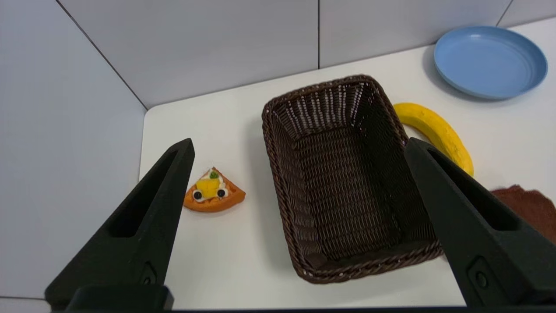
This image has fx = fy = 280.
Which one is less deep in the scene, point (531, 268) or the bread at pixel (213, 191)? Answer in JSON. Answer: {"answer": "point (531, 268)"}
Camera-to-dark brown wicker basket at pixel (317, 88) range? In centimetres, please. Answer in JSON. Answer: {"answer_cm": 47.5}
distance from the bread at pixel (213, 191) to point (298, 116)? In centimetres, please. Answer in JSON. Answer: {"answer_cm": 19.7}
